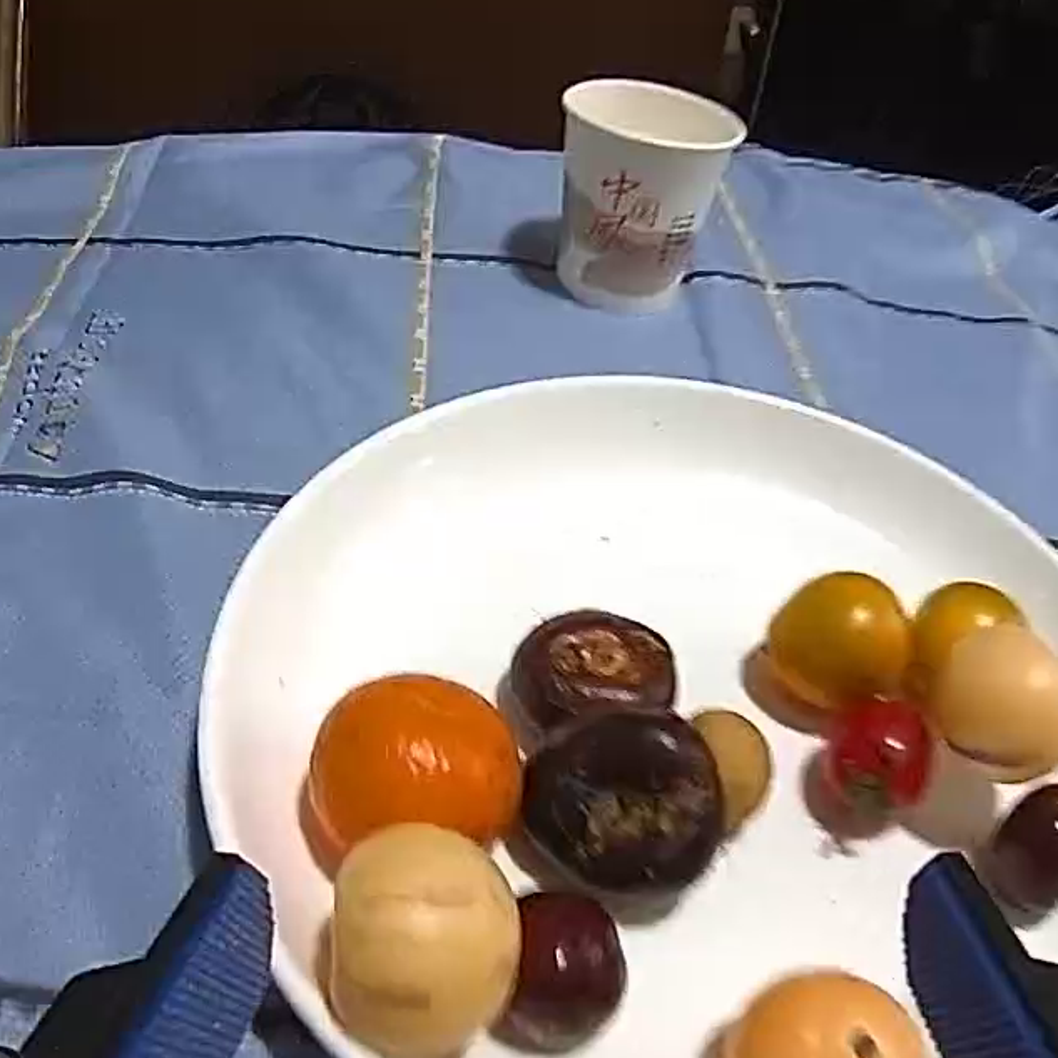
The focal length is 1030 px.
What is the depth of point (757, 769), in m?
0.24
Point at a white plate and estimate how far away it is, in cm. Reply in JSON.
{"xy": [679, 507], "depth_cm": 32.1}
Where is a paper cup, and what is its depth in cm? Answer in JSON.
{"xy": [642, 144], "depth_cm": 35.6}
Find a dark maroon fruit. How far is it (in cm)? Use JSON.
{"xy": [567, 943], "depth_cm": 19.3}
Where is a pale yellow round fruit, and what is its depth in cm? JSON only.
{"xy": [418, 906], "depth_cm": 17.7}
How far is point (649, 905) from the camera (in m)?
0.23
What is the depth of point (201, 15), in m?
0.97
